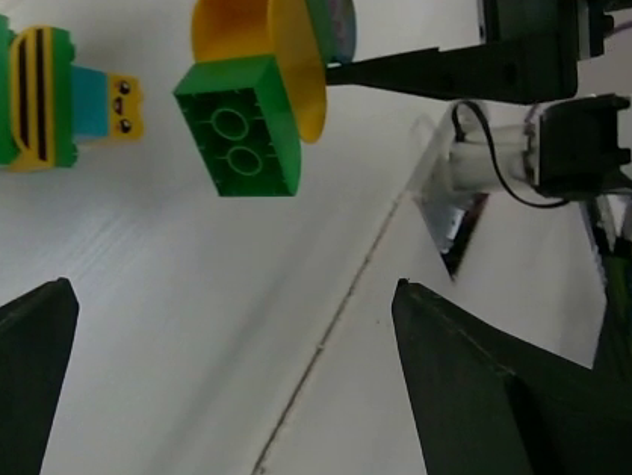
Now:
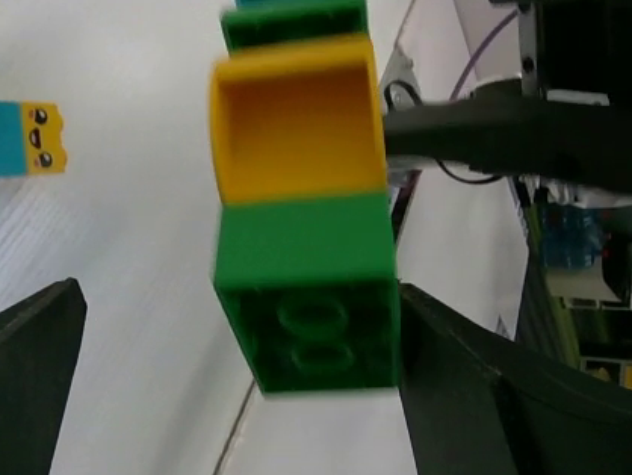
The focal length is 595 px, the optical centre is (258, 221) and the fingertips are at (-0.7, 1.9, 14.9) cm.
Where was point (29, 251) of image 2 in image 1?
[106, 208]
